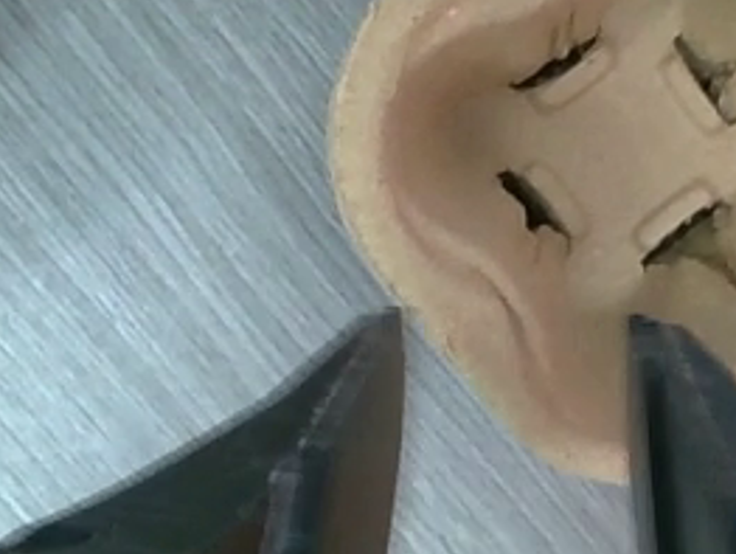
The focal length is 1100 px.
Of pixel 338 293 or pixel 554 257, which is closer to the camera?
pixel 554 257

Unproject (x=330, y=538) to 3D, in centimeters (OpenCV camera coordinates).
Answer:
(-0.3, 2.3, 9.8)

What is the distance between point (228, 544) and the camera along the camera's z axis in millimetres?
76

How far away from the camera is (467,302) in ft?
0.614

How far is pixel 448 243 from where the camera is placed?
0.187m

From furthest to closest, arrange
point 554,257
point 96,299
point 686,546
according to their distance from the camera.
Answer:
point 96,299
point 554,257
point 686,546

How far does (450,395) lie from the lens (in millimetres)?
287

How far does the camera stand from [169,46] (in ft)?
0.901

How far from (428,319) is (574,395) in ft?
0.112

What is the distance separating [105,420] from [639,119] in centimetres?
15.1

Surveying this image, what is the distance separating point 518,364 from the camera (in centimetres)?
19.0

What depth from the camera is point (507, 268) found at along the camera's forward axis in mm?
193

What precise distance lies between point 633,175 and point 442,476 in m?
0.108

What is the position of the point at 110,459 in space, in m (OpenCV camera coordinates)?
(-0.061, 0.044, 0.284)

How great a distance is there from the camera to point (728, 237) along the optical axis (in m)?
0.214

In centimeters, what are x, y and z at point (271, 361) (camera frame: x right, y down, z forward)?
(-2.3, 2.1, 28.4)

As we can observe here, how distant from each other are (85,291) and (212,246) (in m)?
0.032

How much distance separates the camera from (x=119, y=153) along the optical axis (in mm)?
277

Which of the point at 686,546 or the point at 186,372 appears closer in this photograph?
the point at 686,546

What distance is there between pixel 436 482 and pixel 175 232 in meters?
0.092

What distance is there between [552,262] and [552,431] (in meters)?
0.038

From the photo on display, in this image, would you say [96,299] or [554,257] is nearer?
[554,257]

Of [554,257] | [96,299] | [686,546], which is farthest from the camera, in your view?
[96,299]
